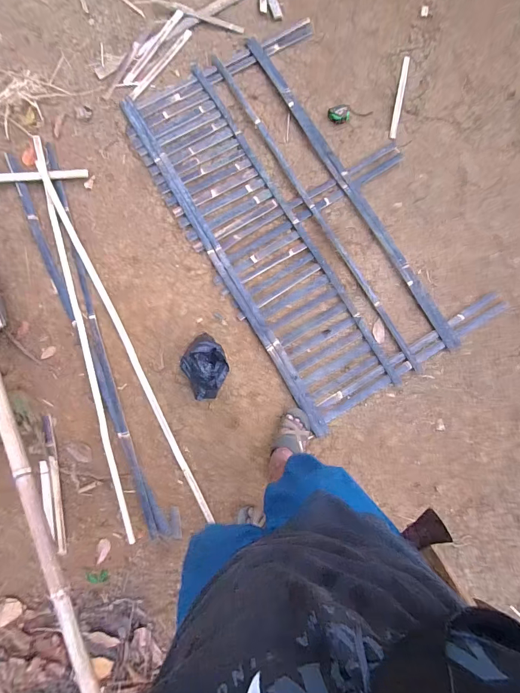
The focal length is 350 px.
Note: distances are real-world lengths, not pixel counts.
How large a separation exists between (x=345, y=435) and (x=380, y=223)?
813mm

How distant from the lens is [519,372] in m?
1.29

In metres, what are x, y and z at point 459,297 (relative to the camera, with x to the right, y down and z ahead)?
(0.754, -0.184, 1.303)

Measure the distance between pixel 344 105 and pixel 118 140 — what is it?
917mm

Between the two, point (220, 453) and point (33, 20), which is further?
point (33, 20)

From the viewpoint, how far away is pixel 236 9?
4.758 ft

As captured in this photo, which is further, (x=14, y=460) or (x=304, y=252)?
(x=304, y=252)

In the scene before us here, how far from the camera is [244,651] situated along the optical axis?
240 millimetres

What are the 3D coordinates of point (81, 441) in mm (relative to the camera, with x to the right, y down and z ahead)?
(-635, 337, 1230)

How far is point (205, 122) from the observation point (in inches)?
54.86

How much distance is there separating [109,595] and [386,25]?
8.236ft

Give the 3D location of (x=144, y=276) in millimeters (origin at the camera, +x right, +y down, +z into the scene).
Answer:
(-437, -263, 1306)

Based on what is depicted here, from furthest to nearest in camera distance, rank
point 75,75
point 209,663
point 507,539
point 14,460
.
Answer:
point 75,75
point 507,539
point 14,460
point 209,663

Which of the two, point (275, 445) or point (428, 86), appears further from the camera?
point (428, 86)

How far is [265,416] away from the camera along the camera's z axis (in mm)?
1245

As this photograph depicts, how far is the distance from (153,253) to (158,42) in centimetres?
89.9

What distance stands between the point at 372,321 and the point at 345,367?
20.0 cm

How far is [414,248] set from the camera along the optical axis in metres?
1.35

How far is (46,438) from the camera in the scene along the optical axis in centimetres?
121.1

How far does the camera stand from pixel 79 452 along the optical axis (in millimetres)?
1225

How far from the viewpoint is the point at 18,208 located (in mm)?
1290

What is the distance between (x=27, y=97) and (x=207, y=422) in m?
1.43

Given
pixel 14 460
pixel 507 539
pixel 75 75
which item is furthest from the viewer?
pixel 75 75
